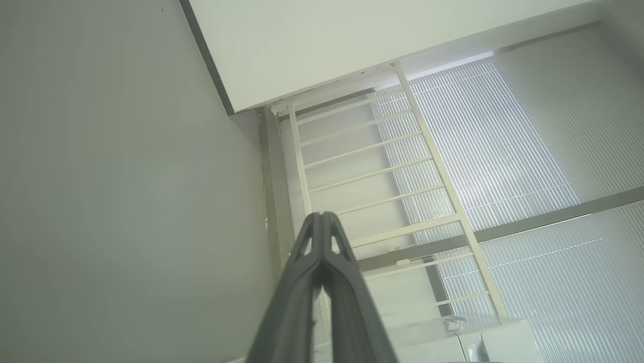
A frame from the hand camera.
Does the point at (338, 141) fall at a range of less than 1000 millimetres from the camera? No.
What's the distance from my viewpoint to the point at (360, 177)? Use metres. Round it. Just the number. 1.45
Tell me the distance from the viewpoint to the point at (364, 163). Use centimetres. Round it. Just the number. 148
